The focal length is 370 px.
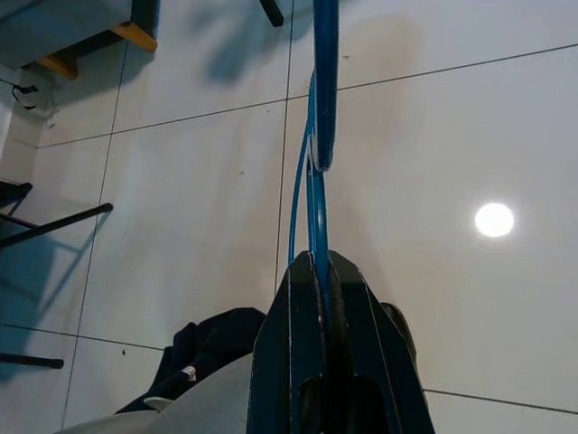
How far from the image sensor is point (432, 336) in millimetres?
632

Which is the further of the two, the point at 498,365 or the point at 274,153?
the point at 274,153

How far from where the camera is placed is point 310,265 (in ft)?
0.29

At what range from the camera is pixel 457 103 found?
0.71 m

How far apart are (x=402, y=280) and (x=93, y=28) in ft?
3.23

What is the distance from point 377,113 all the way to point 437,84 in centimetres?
12.8

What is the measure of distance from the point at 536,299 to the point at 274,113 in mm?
645

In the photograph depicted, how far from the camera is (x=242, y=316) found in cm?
78.1

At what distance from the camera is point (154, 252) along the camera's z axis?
3.073ft

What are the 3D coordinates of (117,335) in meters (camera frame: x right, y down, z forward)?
(-0.431, 0.317, 0.928)

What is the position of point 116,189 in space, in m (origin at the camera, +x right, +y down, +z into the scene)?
(-0.487, -0.064, 1.043)

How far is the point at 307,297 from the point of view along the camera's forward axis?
0.08 meters

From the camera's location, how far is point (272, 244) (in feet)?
2.64

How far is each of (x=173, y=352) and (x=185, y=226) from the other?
0.970ft

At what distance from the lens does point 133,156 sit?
1.04 metres

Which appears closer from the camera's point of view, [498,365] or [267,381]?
[267,381]

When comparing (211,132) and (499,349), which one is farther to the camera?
(211,132)
